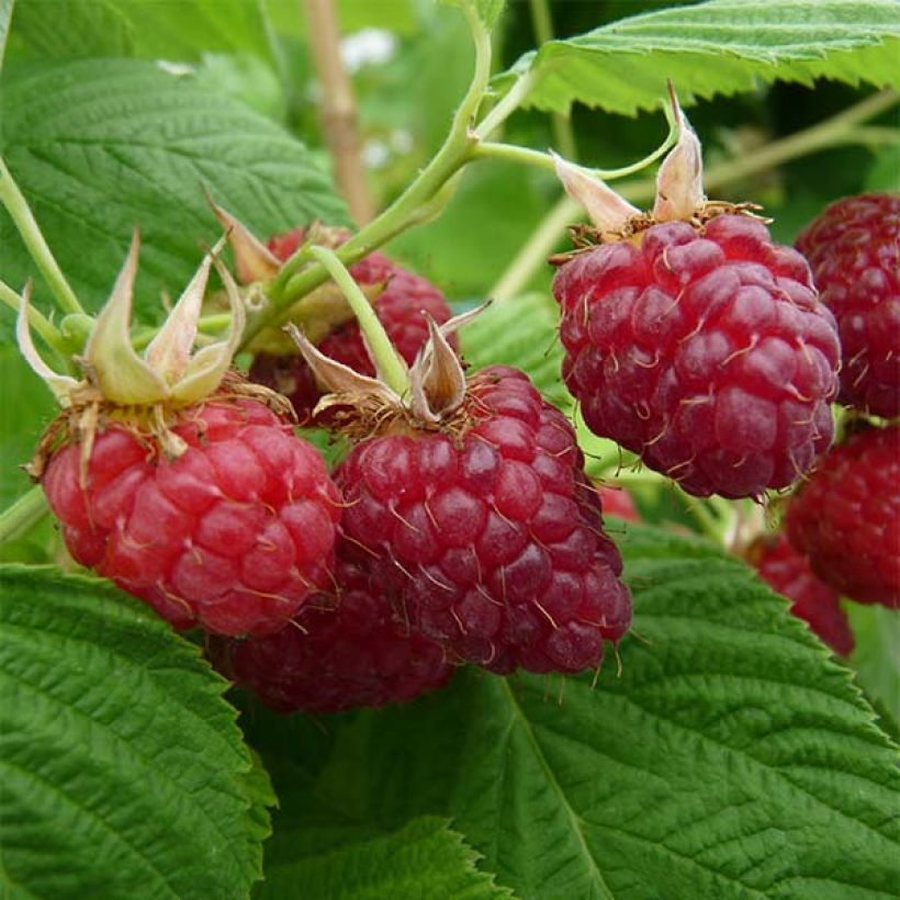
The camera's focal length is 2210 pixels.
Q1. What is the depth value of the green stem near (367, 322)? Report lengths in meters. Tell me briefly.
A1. 0.156 metres.

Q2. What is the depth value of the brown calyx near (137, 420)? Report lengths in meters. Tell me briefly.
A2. 0.145 metres.

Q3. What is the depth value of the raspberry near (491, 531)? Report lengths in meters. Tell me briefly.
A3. 0.148 metres.

